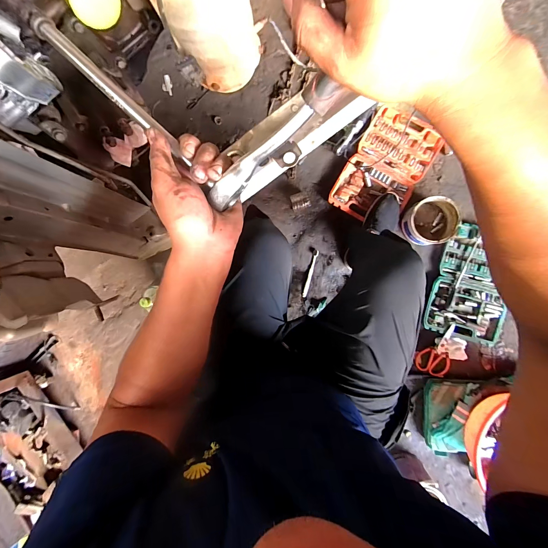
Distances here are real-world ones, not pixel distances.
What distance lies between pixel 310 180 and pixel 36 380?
4.383ft

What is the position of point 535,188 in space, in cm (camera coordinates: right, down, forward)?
(17.1, -5.6, 17.9)

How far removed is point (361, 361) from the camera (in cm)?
49.8

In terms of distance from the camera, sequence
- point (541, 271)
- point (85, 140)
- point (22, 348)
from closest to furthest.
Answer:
point (541, 271)
point (85, 140)
point (22, 348)

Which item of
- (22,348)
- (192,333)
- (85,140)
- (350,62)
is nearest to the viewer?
(350,62)

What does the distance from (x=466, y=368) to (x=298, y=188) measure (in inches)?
37.19

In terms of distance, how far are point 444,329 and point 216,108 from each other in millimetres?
1159

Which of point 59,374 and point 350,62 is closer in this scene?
point 350,62

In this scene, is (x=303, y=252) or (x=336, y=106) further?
(x=303, y=252)

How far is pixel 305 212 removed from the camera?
1.012m

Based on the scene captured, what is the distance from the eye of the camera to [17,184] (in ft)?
1.072

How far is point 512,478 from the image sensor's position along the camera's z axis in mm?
213

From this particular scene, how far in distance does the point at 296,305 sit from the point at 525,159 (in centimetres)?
89.7

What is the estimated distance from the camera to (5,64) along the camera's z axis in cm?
27.8

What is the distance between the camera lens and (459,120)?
0.577 ft

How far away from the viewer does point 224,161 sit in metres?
0.281

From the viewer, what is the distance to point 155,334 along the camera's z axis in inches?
12.65

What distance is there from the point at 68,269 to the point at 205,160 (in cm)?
109.5

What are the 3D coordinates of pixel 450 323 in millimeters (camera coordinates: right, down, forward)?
(614, 171, 950)

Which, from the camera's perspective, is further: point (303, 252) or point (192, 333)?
point (303, 252)

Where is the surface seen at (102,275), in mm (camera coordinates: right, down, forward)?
(-692, 6, 1103)

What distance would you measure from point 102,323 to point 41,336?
0.242 meters

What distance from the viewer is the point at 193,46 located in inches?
16.58
